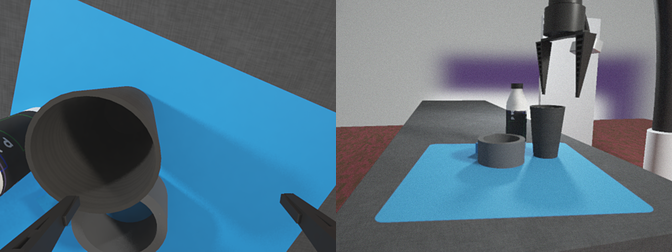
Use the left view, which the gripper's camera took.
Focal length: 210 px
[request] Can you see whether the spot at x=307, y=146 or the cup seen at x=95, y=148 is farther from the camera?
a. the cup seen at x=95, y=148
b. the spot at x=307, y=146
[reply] b
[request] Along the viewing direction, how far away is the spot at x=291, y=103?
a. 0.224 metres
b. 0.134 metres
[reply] a
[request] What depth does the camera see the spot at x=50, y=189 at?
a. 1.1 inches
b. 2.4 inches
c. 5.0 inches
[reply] c
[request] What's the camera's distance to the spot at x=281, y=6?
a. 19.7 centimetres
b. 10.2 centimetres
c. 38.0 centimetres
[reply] a
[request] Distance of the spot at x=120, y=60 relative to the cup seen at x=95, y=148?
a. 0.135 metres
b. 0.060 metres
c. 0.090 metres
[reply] c
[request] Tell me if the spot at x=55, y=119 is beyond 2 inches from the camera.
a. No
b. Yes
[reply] b
